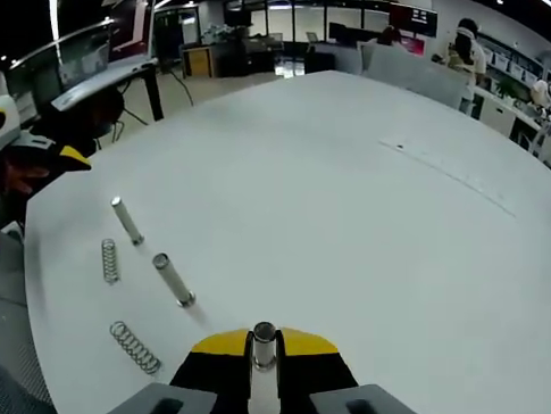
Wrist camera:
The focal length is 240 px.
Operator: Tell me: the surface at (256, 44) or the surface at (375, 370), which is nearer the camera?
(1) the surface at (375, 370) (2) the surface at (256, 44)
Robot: 1
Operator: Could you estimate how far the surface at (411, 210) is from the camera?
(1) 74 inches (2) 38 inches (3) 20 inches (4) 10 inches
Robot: 4
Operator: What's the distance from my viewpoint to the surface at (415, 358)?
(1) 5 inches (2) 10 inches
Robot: 1
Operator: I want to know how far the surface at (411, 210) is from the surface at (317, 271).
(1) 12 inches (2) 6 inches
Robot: 2
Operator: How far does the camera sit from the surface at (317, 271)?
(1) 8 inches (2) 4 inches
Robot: 1
